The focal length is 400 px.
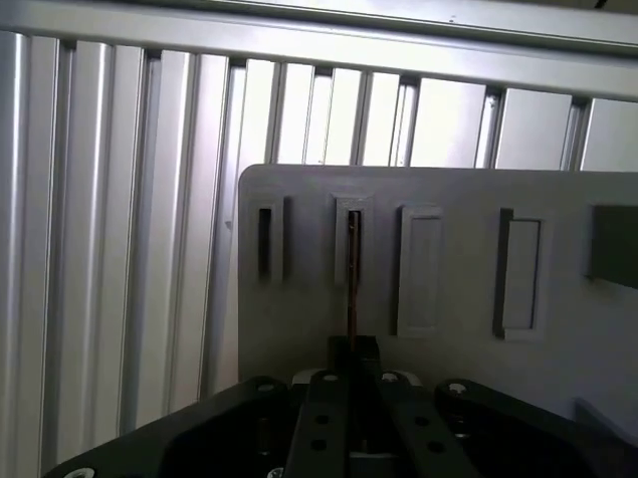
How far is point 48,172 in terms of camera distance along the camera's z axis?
0.188 m

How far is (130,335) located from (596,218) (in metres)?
0.225

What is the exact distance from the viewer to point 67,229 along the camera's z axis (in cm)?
19.0

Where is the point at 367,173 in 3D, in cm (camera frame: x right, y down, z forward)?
(2.1, -2.9, 17.5)

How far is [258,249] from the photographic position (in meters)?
0.168

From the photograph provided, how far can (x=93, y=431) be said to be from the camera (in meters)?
0.199

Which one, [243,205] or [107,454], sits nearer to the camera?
[107,454]

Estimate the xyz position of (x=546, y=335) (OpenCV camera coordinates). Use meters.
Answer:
(0.105, 0.045, 0.181)

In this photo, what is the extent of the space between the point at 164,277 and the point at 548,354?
0.185 meters

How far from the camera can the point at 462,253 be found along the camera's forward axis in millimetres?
177

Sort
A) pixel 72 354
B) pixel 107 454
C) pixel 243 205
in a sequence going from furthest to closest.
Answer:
pixel 72 354, pixel 243 205, pixel 107 454

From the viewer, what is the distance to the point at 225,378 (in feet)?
0.633

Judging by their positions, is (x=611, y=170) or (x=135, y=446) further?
(x=611, y=170)

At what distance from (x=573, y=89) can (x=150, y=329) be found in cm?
22.9

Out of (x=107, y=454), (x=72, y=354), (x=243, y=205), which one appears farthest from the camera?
(x=72, y=354)

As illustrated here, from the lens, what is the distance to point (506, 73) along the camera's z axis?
179 millimetres

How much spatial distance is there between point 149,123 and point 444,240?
0.147 metres

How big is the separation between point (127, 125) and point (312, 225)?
9.9 cm

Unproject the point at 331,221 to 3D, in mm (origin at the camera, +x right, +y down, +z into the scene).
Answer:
(5, -8, 177)

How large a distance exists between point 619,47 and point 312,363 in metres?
0.199

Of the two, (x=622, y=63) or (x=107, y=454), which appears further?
(x=622, y=63)

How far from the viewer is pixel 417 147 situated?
18.2 cm

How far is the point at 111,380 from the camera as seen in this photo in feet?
0.645
